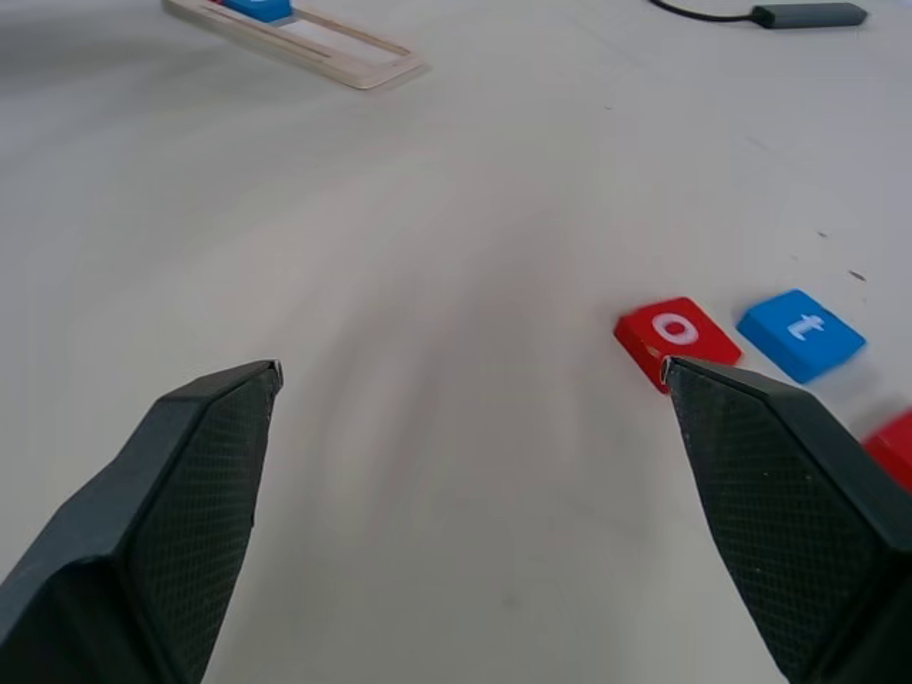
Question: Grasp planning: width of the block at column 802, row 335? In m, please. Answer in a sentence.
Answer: The real width of the block at column 802, row 335 is roughly 0.032 m.

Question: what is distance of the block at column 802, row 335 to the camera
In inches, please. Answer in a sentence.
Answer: The block at column 802, row 335 is at a depth of 7.8 in.

